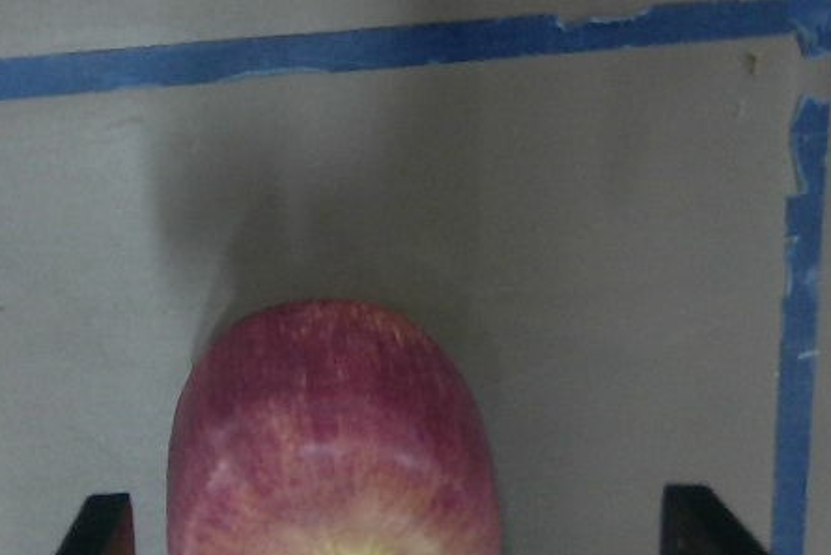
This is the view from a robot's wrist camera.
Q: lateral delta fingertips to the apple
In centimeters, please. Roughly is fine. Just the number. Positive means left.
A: 1
